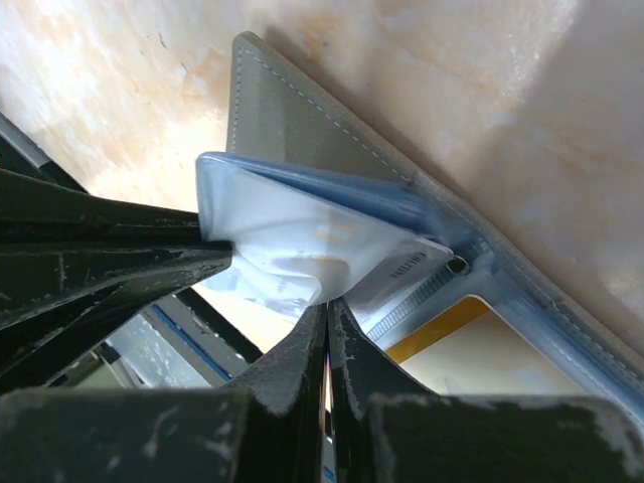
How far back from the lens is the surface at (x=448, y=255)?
0.104 m
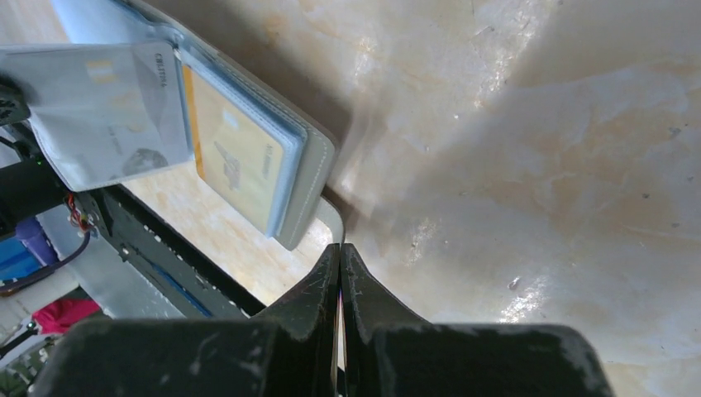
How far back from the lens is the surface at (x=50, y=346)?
2.673 m
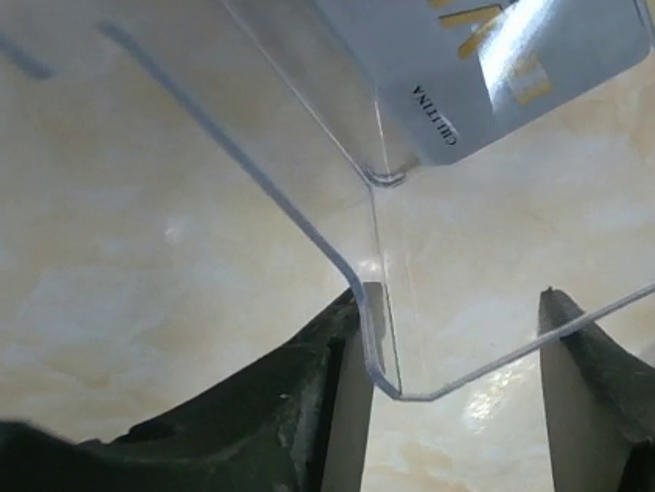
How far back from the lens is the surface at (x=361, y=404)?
0.121 m
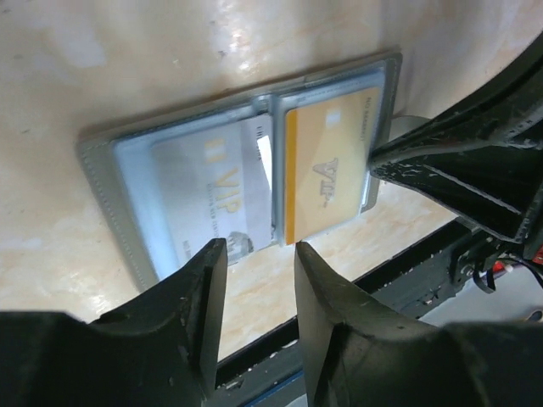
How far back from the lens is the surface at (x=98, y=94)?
0.132 m
